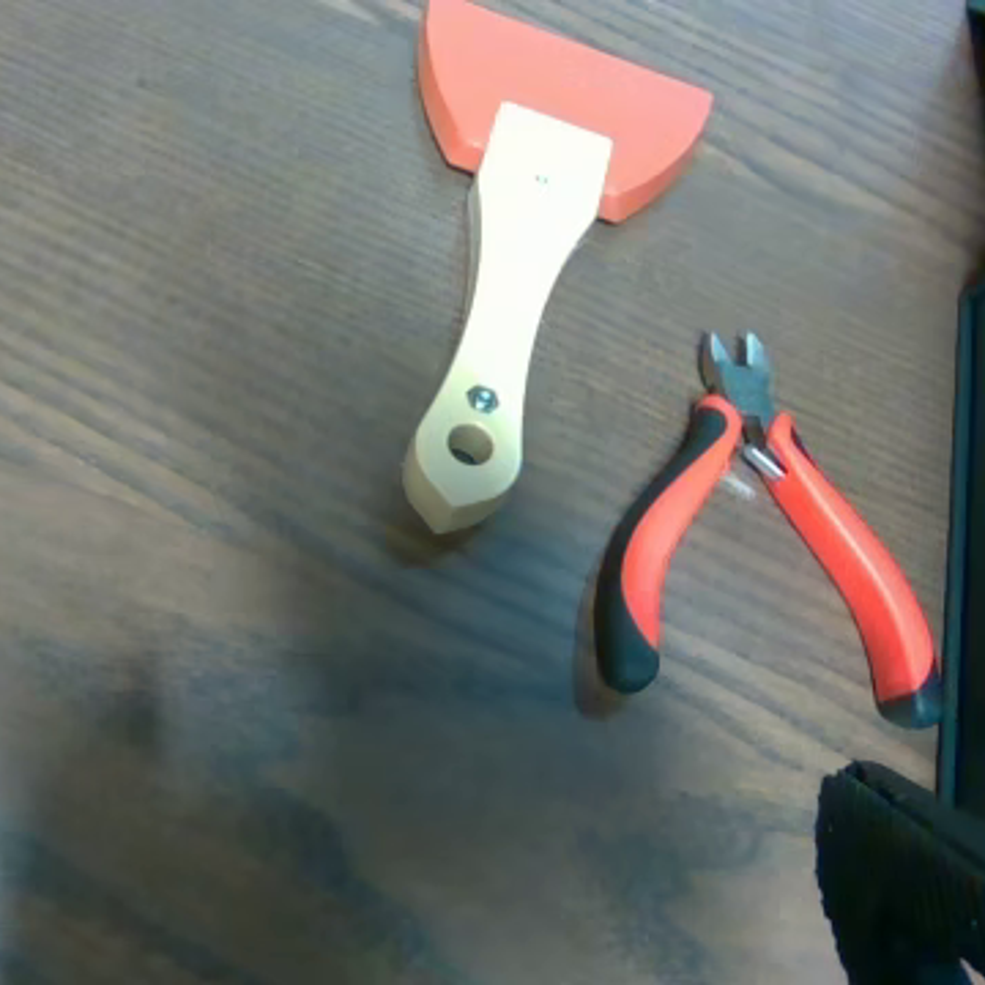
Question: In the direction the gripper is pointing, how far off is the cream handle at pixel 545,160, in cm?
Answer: 18.7

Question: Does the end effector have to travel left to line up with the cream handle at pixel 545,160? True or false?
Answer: false

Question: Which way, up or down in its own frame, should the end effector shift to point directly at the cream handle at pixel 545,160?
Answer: up

